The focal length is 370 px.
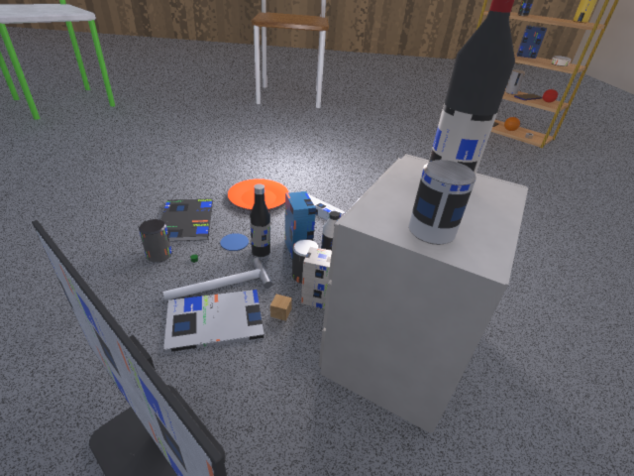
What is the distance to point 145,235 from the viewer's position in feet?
3.432

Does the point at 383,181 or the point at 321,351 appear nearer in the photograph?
the point at 383,181

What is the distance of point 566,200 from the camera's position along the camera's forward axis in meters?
1.592

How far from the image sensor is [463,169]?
1.772 ft

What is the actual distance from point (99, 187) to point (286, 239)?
790 mm

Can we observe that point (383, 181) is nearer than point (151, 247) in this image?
Yes

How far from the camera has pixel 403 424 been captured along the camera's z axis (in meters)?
0.764

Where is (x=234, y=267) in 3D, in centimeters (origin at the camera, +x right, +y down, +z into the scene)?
(-24.7, 8.7, 111.5)

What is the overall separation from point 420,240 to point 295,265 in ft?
1.701

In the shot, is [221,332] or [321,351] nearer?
[321,351]

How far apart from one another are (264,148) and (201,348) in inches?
46.13

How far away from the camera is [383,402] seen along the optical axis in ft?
2.557

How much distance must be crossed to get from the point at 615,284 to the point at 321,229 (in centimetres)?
94.4

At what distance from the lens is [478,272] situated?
0.527 meters

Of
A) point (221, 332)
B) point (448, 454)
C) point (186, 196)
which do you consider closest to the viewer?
point (448, 454)

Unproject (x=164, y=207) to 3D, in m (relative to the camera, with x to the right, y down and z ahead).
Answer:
(-0.535, -0.106, 1.317)

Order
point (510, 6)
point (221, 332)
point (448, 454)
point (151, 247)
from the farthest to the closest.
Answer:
point (151, 247) > point (221, 332) > point (448, 454) > point (510, 6)

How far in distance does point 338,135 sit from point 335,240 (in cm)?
149.6

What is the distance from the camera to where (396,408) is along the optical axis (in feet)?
2.519

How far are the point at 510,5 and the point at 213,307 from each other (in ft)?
2.834

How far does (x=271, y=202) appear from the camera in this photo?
141.3 centimetres

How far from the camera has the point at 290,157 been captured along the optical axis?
5.770 ft

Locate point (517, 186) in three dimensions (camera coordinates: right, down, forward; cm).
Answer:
(40.3, -10.2, 75.1)
